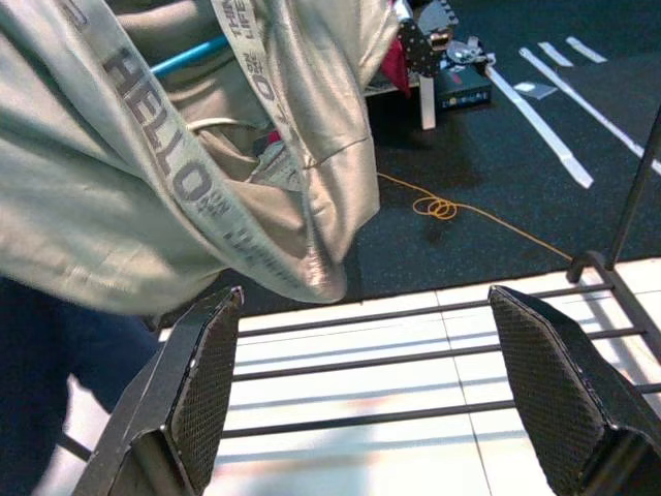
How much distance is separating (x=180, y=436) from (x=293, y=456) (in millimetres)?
787

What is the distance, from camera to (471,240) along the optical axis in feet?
3.41

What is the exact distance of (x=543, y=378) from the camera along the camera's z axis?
0.09 metres

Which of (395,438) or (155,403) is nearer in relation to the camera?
(155,403)

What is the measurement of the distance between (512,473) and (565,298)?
1.276 feet

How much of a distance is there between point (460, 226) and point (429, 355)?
0.43 metres

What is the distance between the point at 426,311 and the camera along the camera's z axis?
2.836ft

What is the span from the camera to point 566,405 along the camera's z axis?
0.08 metres

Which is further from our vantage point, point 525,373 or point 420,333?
point 420,333

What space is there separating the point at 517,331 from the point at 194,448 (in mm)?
74

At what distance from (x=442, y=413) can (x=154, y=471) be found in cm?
71.5

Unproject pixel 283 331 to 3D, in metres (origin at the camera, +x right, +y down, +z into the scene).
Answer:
(-0.111, 0.204, 0.963)

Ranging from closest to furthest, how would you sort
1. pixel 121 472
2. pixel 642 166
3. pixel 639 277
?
pixel 121 472 → pixel 642 166 → pixel 639 277

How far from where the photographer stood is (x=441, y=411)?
2.302 feet

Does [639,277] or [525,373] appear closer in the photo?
[525,373]

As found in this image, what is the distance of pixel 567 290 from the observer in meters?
0.80

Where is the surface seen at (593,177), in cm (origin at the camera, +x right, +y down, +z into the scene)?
(70.1, -17.5, 111.6)

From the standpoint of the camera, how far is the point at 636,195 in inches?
27.12

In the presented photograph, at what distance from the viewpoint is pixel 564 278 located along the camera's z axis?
918 millimetres

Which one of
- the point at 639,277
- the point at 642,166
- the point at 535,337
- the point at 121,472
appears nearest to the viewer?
the point at 121,472

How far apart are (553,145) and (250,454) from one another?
3.815 feet

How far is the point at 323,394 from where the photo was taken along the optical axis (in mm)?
839

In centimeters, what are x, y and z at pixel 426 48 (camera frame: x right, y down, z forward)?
(23.1, -47.7, 102.4)
